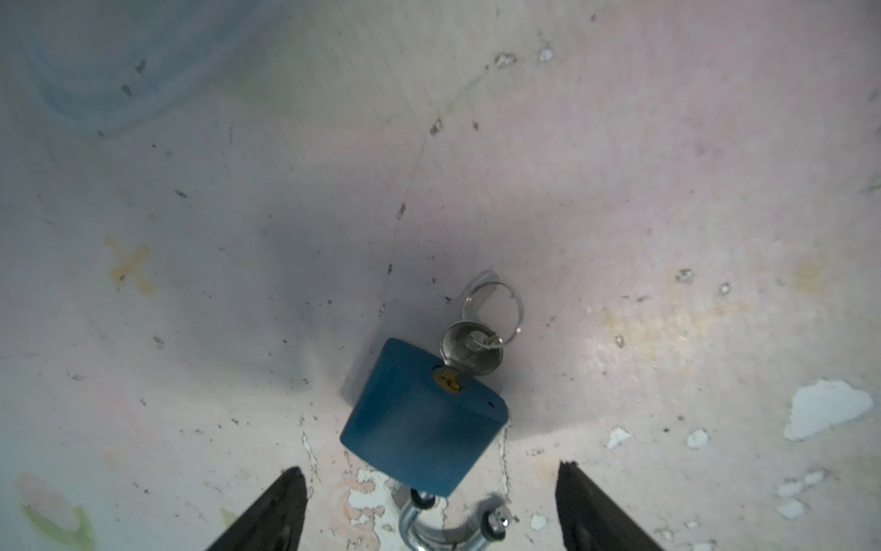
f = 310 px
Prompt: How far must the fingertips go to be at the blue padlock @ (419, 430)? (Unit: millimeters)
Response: From the end effector fingertips to the blue padlock @ (419, 430) it is 14 mm.

